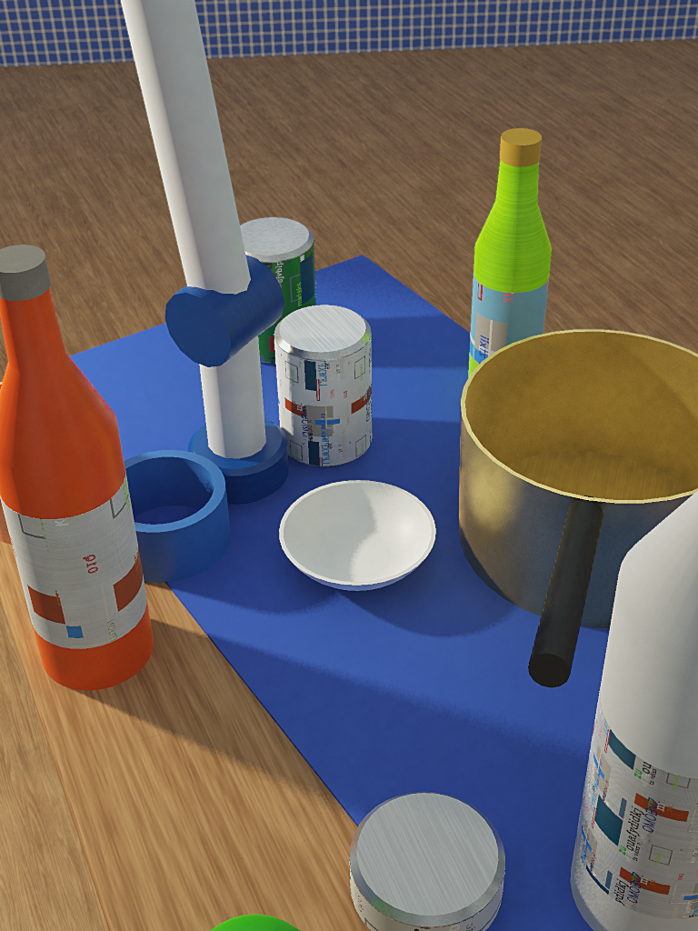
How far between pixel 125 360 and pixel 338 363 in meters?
0.270

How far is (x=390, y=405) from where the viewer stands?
1.065 m

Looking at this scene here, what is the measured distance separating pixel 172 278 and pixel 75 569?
84.11 inches

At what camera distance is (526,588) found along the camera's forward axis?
2.822 ft

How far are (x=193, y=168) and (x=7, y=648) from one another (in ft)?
4.300

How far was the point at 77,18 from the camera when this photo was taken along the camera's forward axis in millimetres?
3753

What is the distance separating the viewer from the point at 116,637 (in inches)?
31.79

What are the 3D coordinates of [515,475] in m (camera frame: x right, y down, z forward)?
(0.107, 0.007, 0.808)

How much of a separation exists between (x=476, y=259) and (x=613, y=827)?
1.641ft

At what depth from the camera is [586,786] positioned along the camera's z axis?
0.651 metres

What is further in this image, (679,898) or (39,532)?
(39,532)

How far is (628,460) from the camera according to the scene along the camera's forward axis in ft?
3.262

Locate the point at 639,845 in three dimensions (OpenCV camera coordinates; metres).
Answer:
(0.143, 0.186, 0.617)

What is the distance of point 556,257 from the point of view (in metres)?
2.871

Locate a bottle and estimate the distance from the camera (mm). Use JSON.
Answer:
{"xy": [66, 495], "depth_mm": 724}

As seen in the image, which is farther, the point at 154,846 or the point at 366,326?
the point at 366,326

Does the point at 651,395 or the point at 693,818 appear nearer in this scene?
the point at 693,818

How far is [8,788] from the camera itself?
5.748 ft
